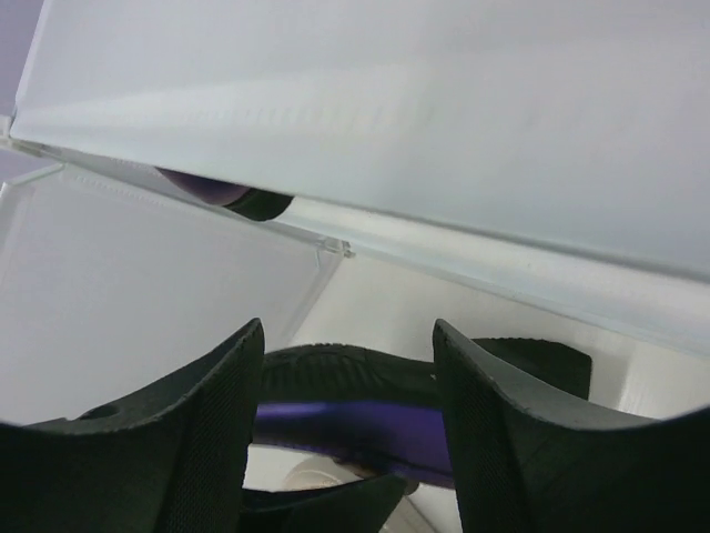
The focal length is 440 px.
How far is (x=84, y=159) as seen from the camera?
1.019 ft

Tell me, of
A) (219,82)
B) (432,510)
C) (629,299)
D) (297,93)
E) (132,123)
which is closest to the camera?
(297,93)

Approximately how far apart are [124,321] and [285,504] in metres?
0.254

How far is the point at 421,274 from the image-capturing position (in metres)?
0.435

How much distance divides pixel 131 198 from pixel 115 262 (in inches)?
2.45

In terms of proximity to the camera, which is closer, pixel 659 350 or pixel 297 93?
pixel 297 93

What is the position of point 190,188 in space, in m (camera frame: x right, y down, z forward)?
(-0.114, -0.056, 0.303)

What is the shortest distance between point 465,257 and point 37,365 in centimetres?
38.6

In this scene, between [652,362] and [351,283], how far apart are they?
293mm

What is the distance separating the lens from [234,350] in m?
0.112

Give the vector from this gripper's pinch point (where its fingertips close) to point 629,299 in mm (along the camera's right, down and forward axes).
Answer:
(115, -8, 27)

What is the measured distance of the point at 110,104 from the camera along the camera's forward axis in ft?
0.483

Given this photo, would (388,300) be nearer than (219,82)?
No

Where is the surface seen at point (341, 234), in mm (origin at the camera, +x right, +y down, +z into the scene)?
(-8, -22, 296)

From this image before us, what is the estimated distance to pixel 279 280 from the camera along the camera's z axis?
48.1 centimetres

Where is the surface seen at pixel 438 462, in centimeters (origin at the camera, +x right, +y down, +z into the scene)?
(4.4, 9.9, 22.0)

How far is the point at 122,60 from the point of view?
149mm

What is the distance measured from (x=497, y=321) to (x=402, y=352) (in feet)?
0.338

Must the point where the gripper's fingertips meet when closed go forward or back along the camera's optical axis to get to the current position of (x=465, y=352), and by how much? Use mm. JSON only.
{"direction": "back", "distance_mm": 39}

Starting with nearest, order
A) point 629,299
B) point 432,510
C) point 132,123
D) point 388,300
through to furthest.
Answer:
point 132,123, point 629,299, point 432,510, point 388,300

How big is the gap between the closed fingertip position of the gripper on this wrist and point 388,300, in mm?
309

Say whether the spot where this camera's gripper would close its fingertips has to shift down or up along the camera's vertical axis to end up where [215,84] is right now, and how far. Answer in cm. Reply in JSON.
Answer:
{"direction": "up", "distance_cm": 6.2}

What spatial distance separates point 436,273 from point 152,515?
1.217 ft

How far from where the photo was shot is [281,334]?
536 millimetres

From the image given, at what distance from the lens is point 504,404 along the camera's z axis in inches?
3.05

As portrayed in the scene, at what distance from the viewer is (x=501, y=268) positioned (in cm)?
21.6

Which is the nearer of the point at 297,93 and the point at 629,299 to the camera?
the point at 297,93
